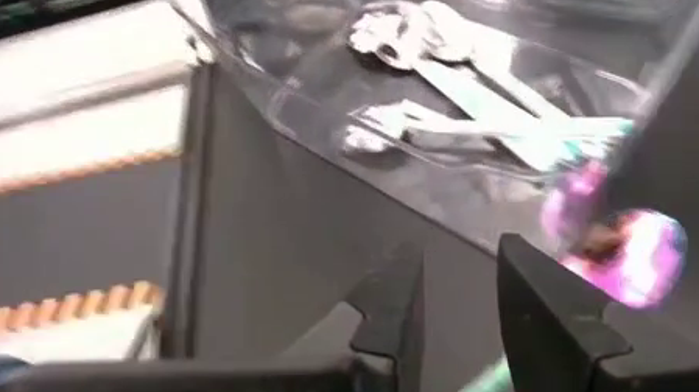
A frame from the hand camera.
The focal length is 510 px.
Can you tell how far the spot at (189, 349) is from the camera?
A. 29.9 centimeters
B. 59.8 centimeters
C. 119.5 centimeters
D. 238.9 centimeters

A. 29.9 centimeters

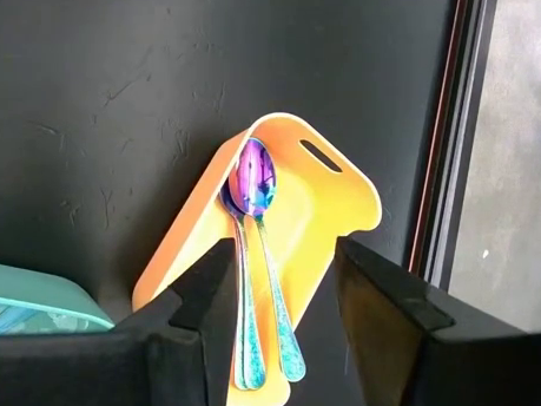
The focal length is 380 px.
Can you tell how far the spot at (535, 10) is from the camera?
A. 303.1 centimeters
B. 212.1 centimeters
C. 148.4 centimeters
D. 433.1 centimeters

B. 212.1 centimeters

